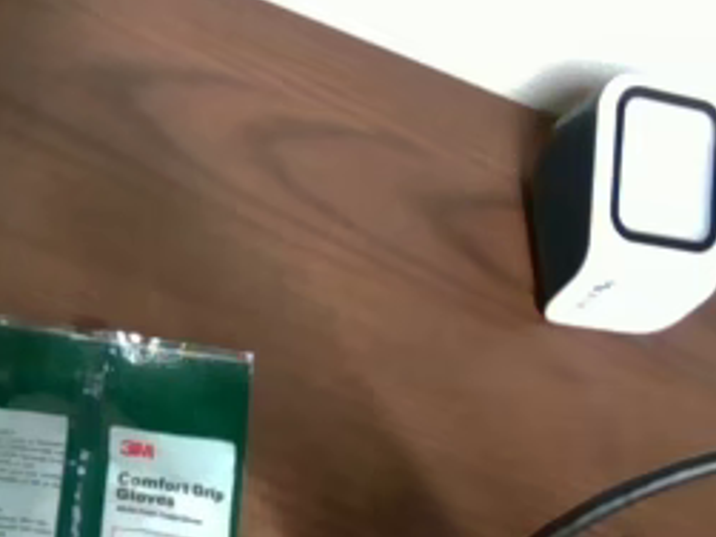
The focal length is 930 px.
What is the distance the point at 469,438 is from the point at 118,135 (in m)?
0.24

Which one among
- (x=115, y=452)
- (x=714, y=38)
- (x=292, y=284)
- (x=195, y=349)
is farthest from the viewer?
(x=714, y=38)

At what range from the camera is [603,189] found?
52.0 centimetres

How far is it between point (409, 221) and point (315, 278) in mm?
76

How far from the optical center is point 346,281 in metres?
0.51

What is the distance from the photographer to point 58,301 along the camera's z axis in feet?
1.41

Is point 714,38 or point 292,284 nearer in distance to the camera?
point 292,284

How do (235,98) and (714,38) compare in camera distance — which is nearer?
(235,98)

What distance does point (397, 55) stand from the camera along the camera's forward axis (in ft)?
1.96

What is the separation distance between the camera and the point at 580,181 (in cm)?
53.7

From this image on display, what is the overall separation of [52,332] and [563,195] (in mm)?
296

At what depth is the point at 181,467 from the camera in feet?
1.36

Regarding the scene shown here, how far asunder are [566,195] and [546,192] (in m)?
0.03

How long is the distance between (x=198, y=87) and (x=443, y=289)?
17.8 centimetres

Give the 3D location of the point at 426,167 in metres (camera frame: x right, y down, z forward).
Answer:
(0.037, -0.058, 0.568)

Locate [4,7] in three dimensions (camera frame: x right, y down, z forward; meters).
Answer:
(-0.191, -0.141, 0.488)

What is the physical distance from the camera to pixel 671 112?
0.54 metres

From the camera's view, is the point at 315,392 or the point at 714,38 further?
the point at 714,38

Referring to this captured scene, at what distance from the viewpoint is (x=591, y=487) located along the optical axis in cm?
52.1

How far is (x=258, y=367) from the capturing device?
1.516 ft

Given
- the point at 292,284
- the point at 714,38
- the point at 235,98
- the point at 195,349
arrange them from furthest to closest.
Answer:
the point at 714,38
the point at 235,98
the point at 292,284
the point at 195,349

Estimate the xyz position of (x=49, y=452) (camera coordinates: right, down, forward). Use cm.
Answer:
(-13.6, 8.1, 38.8)

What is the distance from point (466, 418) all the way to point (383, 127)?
0.18 metres
